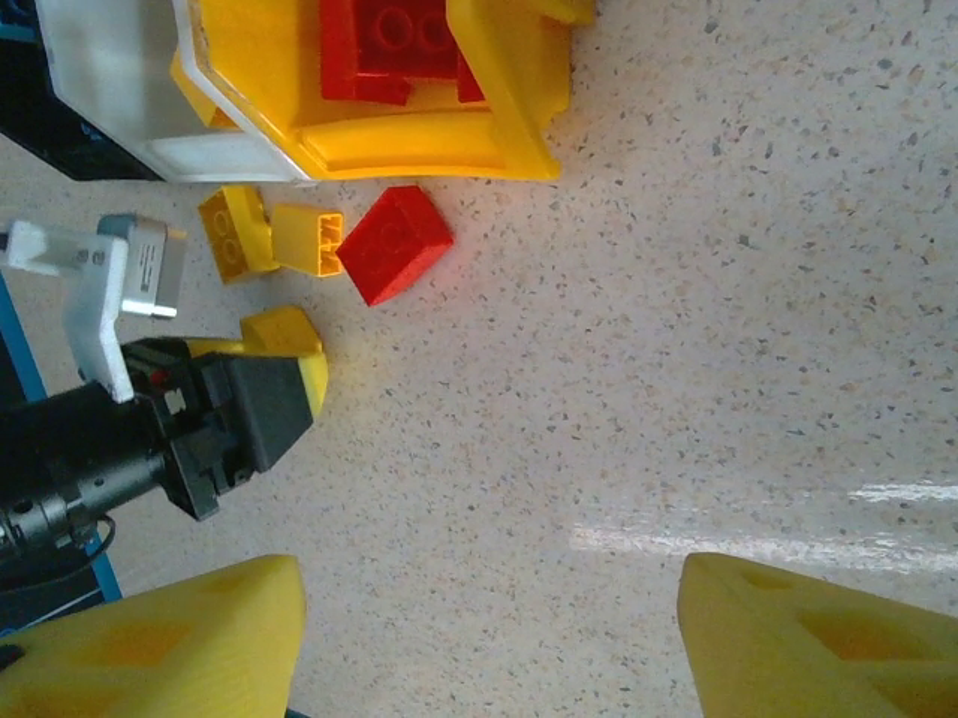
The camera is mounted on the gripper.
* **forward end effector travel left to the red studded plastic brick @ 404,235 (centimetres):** 18.0
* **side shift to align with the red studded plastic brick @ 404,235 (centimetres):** left by 3.5
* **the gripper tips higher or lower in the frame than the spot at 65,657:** higher
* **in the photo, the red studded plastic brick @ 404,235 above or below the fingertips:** above
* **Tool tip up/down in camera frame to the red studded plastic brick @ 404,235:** up
